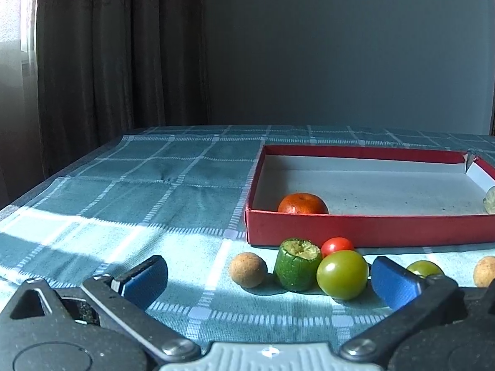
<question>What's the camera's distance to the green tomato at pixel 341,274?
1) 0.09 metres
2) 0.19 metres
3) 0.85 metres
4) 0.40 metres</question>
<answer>2) 0.19 metres</answer>
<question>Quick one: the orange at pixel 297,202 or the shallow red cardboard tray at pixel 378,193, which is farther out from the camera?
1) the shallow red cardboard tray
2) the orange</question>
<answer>1) the shallow red cardboard tray</answer>
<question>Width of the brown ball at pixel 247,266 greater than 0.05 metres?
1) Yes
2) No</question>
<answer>2) No</answer>
